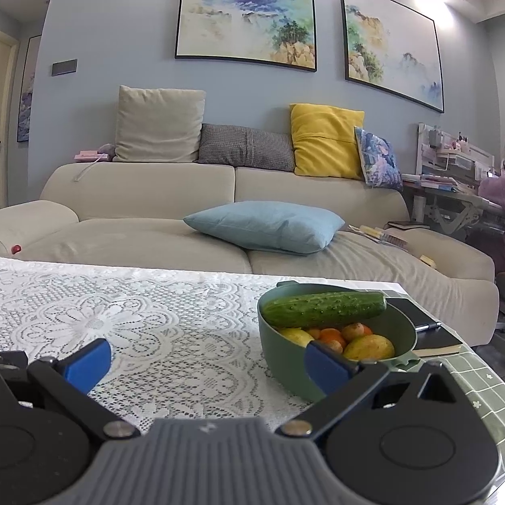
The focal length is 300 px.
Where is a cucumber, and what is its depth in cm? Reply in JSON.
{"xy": [332, 309], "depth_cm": 32.4}
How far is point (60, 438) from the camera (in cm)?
4.9
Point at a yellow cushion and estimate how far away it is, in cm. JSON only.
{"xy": [323, 135], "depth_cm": 135.9}
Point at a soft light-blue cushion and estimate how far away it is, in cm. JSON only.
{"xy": [256, 225], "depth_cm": 86.7}
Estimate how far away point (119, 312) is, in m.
0.477
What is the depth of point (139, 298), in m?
0.531
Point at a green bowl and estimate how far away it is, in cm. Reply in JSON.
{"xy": [285, 358], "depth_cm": 27.9}
